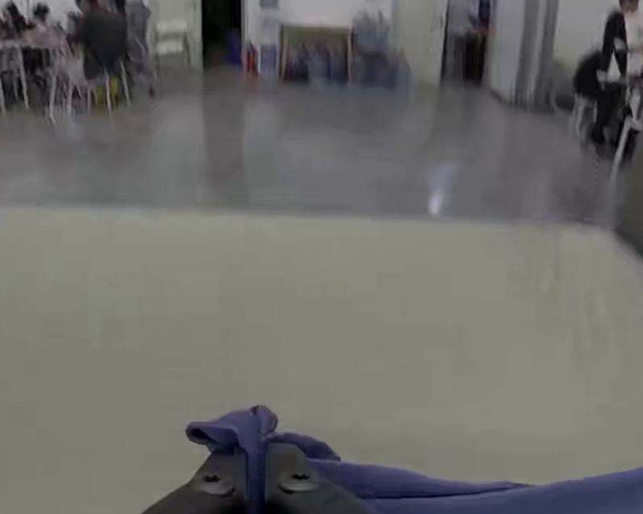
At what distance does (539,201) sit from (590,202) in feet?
1.832

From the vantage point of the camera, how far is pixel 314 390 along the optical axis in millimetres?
674

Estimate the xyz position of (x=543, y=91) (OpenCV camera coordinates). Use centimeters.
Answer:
(326.1, -232.1, 600.3)

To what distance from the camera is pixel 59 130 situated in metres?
3.440

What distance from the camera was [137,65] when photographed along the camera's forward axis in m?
4.439

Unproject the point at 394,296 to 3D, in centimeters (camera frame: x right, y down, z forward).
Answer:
(14.4, 7.7, 90.8)

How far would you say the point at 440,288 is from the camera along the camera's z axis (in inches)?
37.13

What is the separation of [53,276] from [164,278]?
238 millimetres

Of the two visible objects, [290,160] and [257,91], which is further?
[257,91]

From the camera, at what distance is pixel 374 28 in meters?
5.882

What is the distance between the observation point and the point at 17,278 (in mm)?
812

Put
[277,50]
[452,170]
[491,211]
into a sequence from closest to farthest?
[491,211] < [452,170] < [277,50]

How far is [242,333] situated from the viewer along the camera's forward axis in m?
0.767

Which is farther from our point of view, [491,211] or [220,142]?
[220,142]

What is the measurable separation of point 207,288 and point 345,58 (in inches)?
228.79

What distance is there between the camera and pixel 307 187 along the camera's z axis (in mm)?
2707

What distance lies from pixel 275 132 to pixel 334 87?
8.049 feet

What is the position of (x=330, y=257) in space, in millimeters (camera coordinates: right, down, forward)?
(21, 1, 1010)

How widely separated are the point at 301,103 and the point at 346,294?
13.898 feet

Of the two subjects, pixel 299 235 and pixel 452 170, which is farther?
pixel 452 170

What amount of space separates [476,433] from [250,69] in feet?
21.270

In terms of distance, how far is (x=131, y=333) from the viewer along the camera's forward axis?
0.733 meters

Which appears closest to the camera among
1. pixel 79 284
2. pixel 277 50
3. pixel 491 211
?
pixel 79 284
